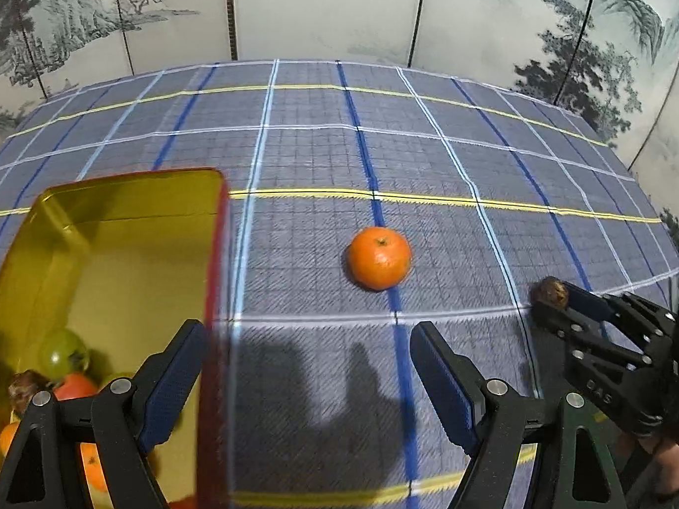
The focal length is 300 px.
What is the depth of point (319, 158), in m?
0.282
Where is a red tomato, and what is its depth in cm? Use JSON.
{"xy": [76, 385], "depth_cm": 11.4}
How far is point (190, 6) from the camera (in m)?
0.630
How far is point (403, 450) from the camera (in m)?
0.135
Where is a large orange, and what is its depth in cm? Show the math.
Location: (379, 253)
Endpoints: (350, 244), (407, 272)
Apparent span = sqrt((407 - 350)^2 + (272 - 244)^2) = 64 px
True span: about 4.1 cm
Distance = focal length * true span / apparent span = 300 * 4.1 / 64 = 19.2 cm
